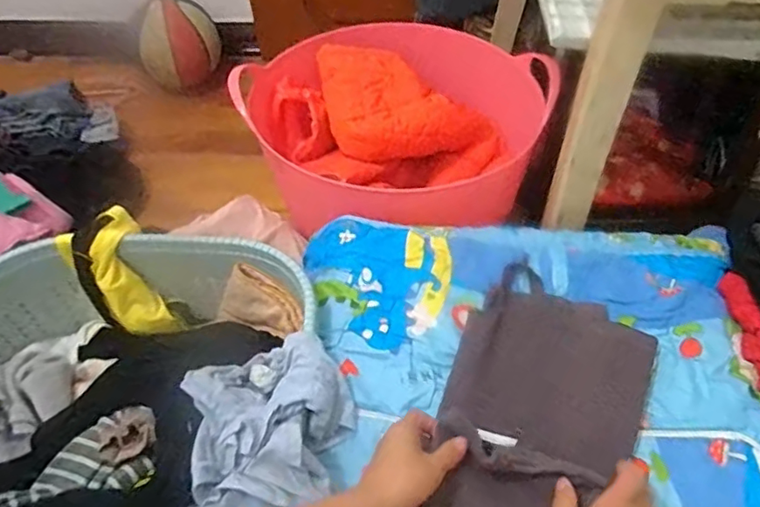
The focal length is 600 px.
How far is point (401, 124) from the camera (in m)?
0.901
